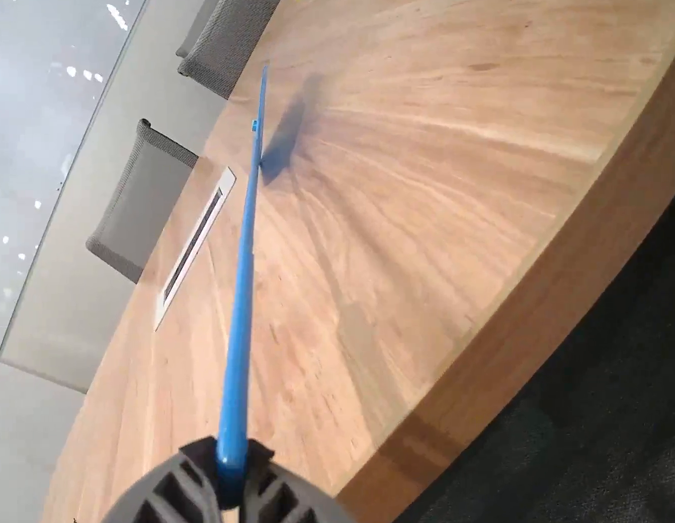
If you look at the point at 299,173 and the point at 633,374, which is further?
the point at 633,374

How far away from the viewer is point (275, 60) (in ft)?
2.558

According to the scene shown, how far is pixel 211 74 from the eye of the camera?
1.215 meters

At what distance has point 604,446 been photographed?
83.2 centimetres

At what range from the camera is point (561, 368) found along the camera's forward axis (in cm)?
98.1

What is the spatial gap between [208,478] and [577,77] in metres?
0.182

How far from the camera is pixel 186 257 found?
0.717 metres

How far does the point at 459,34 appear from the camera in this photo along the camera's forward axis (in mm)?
280

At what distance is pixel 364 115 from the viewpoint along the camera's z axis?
34.8 centimetres

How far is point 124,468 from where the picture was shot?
483 mm

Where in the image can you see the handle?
[239,322]

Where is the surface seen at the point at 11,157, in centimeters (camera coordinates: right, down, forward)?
(-183.3, -65.1, 252.1)

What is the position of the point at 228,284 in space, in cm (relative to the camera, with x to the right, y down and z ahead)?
(-9.9, 1.8, 45.4)

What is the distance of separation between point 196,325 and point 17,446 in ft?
8.221

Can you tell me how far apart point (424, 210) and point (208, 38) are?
1.162m

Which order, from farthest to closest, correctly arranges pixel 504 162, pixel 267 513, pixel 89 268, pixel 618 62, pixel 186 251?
pixel 89 268, pixel 186 251, pixel 504 162, pixel 618 62, pixel 267 513

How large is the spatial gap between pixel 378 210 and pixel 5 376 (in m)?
3.216

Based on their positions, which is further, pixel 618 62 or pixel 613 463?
pixel 613 463
